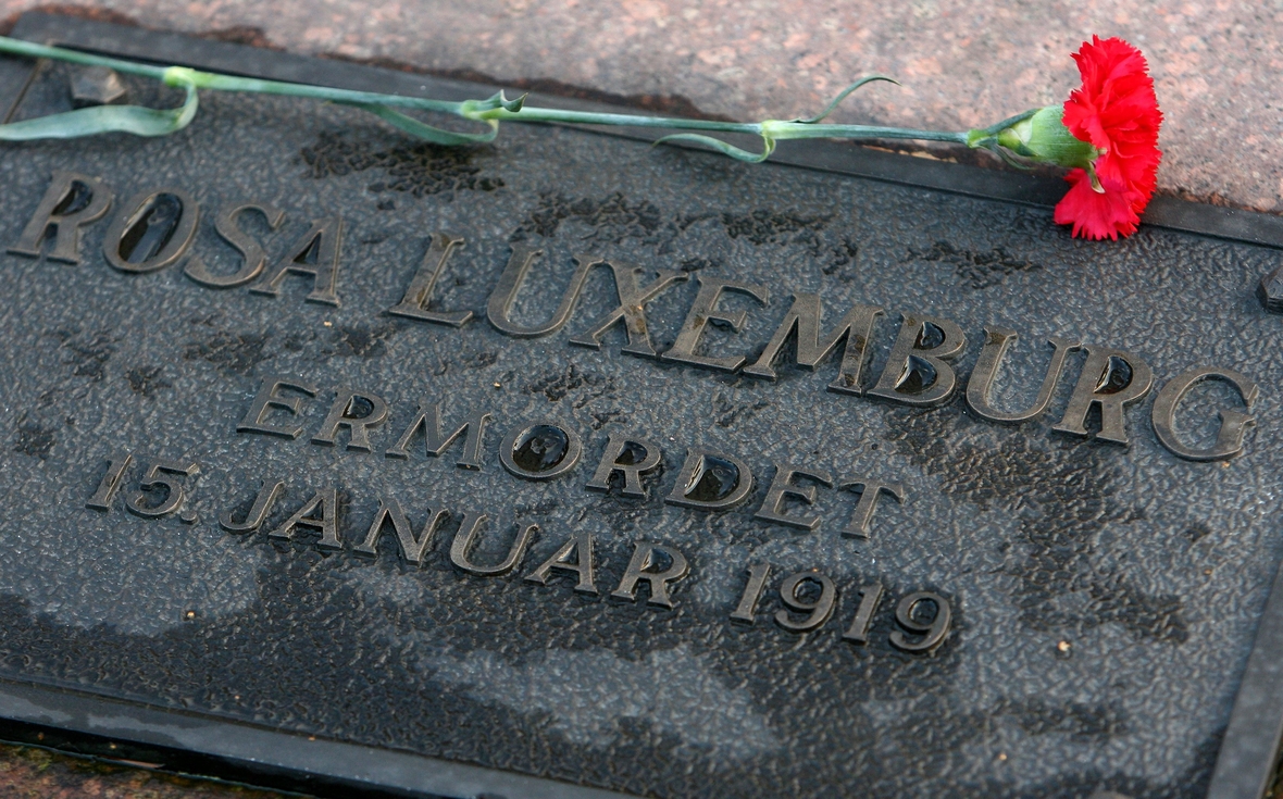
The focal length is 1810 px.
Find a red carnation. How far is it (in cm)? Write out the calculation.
Location: (1116, 141)
Opposite edges: (1105, 236), (1118, 38)
Size in pixels = √((1118 - 1105)² + (236 - 38)²) = 198 px
Physical size ≈ 6.3 cm
Distance = focal length · physical size / size in pixels = 1810 · 6.3 / 198 = 57.6 cm
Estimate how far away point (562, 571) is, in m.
0.56
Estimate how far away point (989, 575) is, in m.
0.55
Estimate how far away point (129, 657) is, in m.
0.55
